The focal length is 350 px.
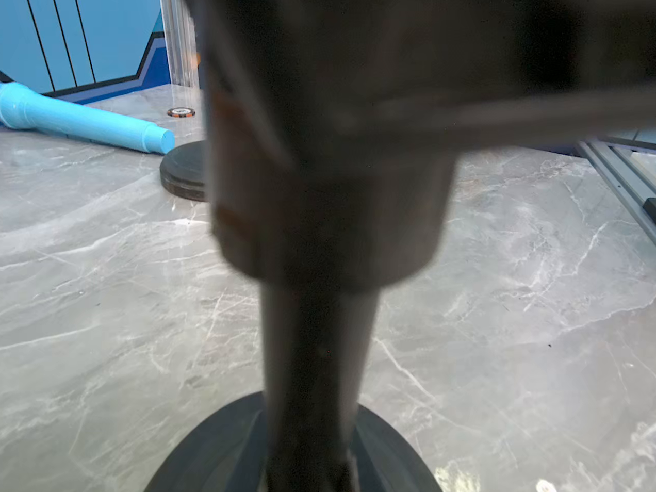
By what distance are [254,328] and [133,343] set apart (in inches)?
2.51

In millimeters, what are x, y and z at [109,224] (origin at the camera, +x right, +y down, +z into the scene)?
(-172, -16, 261)

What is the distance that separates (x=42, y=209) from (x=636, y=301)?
45.1 cm

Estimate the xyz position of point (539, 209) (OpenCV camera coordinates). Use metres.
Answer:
(0.209, -0.035, 0.358)

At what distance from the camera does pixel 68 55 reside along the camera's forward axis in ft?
1.633

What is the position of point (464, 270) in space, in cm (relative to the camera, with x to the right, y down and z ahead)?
(9.9, 1.6, 26.3)

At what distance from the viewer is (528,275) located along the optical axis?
267mm

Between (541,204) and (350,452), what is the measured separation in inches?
14.45

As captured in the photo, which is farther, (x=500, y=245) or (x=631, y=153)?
(x=631, y=153)

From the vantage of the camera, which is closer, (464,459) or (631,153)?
(464,459)

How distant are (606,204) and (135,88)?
74.4 centimetres

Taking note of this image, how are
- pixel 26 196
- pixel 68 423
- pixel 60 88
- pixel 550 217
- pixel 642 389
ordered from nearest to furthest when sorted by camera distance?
pixel 68 423 → pixel 642 389 → pixel 26 196 → pixel 550 217 → pixel 60 88

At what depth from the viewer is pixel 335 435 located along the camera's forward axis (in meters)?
0.072

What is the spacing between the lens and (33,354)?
167 millimetres

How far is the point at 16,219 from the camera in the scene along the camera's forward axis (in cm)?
25.3

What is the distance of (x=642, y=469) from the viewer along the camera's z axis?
0.163 meters

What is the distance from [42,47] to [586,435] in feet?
2.278

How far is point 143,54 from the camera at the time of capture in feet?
2.066

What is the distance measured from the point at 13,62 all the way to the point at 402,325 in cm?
58.5

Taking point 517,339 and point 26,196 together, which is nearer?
point 517,339

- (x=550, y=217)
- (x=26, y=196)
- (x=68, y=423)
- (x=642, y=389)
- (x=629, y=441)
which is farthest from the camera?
(x=550, y=217)

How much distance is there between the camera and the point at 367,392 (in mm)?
176

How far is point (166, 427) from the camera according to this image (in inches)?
5.88
